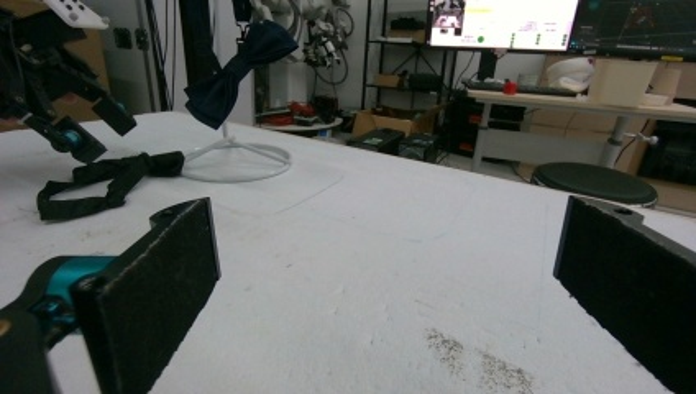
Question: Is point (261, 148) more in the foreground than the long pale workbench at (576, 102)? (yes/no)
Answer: yes

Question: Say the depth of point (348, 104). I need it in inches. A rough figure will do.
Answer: 133 in

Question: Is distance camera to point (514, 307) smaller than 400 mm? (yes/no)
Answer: yes

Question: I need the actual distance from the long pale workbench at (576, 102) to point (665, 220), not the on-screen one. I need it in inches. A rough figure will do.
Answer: 43 in

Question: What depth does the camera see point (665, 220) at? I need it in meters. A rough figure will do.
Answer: 0.34 m

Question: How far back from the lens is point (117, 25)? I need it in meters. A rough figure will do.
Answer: 2.02 m

